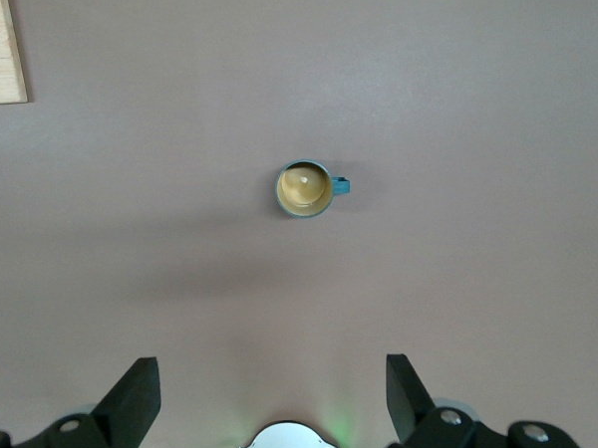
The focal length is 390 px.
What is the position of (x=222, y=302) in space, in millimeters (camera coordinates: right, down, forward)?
(-133, 137, 675)

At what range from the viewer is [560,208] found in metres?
0.628

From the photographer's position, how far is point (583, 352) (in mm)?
680

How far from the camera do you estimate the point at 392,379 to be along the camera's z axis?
14.1 cm

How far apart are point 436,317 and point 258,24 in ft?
1.843

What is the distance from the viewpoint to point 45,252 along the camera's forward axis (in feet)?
2.174

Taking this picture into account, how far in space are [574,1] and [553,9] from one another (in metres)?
0.030

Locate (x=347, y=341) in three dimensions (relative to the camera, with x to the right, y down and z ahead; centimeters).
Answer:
(8.6, 21.0, 68.6)

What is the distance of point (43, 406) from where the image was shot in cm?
72.7

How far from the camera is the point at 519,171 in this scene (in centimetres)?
61.7

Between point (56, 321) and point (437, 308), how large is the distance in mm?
678

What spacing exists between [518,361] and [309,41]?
65.6 centimetres

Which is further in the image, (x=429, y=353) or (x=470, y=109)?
(x=429, y=353)

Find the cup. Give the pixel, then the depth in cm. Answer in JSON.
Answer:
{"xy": [305, 189], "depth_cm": 62.7}

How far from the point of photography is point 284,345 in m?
0.690

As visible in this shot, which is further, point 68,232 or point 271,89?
point 68,232

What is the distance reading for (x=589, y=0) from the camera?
563 mm
